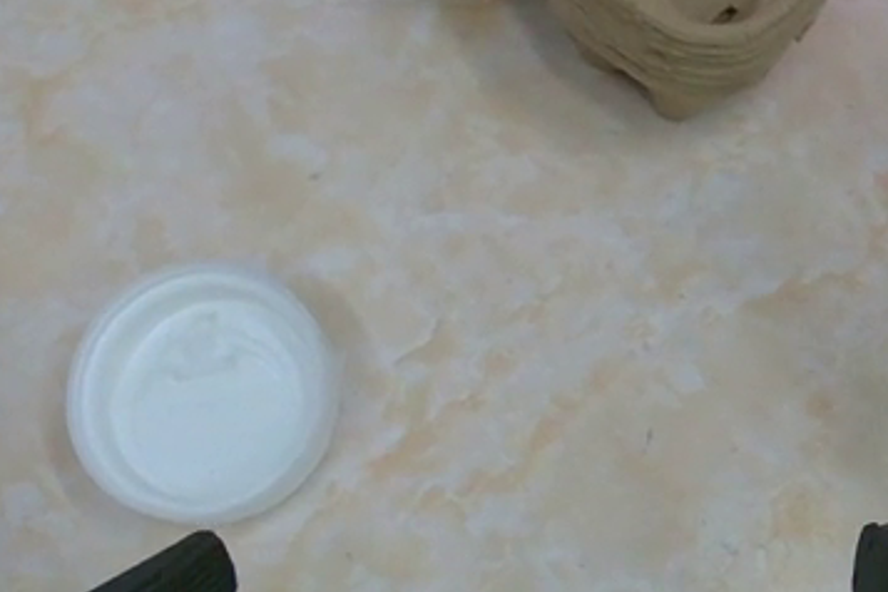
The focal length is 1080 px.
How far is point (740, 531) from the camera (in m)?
0.406
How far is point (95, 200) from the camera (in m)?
0.439
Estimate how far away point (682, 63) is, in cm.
41.2
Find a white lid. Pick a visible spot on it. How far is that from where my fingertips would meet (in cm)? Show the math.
Where the fingertips would meet: pixel (542, 553), depth ~ 14.9 cm
White lid: pixel (205, 376), depth ~ 38.8 cm
Forward = object depth - fingertip depth = 38.8 - 14.9 = 23.9 cm
Right of the fingertips ~ -12.2 cm
Down from the fingertips ~ -3.2 cm
Distance = sqrt(forward**2 + right**2 + down**2) = sqrt(23.9**2 + (-12.2)**2 + (-3.2)**2) = 27.0 cm
